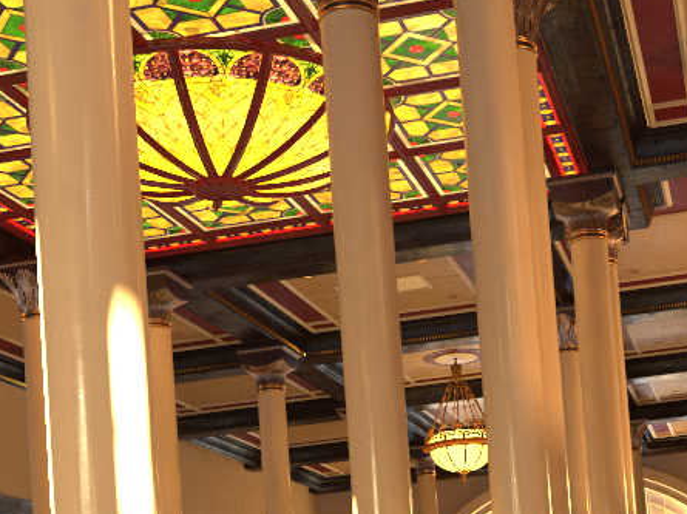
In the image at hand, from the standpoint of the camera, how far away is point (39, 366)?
14.1 metres

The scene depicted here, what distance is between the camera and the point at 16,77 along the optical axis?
11.3 m

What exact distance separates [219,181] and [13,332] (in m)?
7.13

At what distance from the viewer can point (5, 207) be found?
13854 millimetres

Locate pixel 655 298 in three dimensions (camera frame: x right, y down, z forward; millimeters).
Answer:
(3999, 468, 17480)

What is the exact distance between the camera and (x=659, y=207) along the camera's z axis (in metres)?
14.6

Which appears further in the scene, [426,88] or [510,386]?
[426,88]

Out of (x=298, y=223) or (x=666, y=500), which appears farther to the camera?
(x=666, y=500)

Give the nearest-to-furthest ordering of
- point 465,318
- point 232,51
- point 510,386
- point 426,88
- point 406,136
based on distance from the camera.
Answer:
point 510,386 → point 232,51 → point 426,88 → point 406,136 → point 465,318

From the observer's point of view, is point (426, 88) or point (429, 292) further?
point (429, 292)

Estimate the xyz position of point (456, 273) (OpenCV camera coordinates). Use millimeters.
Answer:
(1329, 188, 16555)

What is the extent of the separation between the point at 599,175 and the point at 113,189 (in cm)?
851

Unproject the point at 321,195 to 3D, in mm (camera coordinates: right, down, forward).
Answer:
(-214, -569, 13885)

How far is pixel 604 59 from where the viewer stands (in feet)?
35.3

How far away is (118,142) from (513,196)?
3560 millimetres

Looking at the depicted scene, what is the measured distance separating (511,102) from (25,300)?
24.7ft

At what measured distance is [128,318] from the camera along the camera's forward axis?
4723mm

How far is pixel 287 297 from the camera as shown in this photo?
56.1 ft

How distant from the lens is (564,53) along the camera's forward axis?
10.6 meters

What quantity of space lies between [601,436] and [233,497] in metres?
14.8

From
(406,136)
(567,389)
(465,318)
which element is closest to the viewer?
(406,136)

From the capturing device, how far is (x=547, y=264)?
877 cm

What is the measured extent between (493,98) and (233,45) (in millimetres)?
3084
